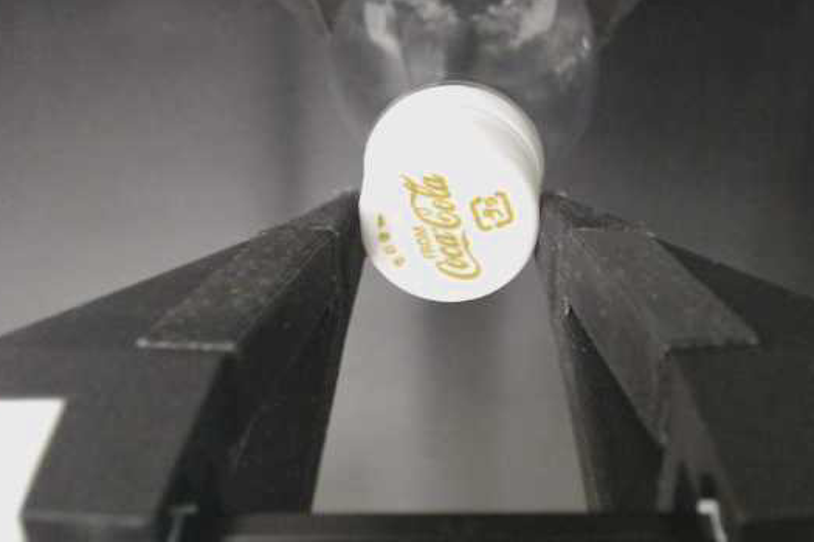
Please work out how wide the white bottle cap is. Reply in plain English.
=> From the image, the width of the white bottle cap is estimated at 3cm.
